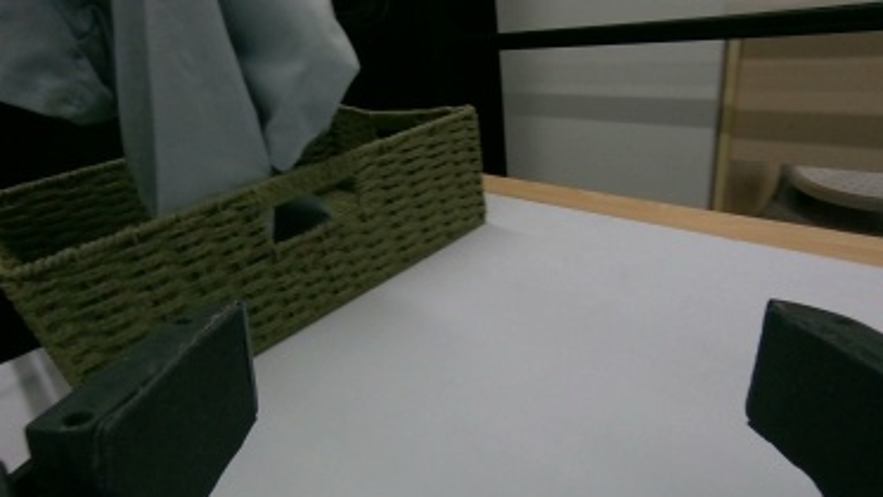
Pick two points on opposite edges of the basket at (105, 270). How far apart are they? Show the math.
True size ~ 37.2 cm
Edge pixels: (10, 298), (479, 187)
Size in pixels = sqrt((479 - 10)**2 + (298 - 187)**2) = 482 px
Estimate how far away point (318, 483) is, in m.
0.274
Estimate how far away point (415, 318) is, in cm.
40.2
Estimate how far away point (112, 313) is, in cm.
31.4
